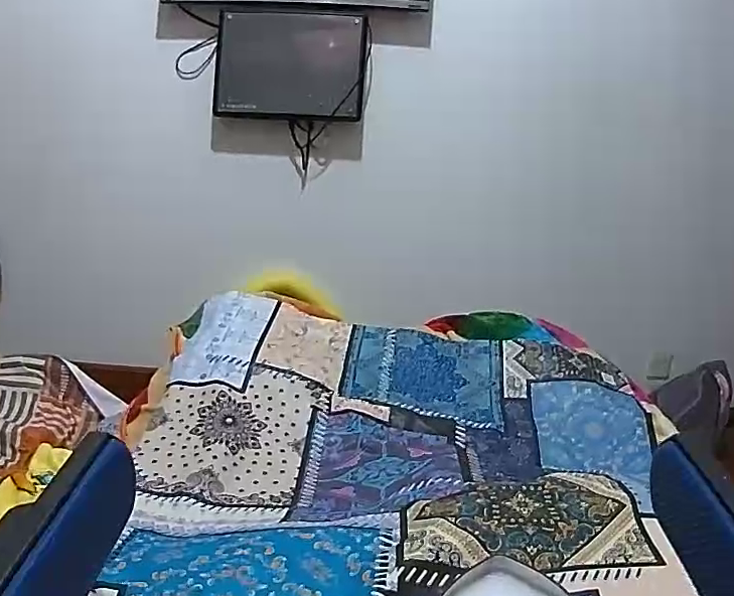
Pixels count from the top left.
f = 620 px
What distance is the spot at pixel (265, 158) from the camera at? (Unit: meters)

1.67 m.

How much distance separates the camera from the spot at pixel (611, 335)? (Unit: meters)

1.88 m.

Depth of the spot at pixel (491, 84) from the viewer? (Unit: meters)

1.65 m.

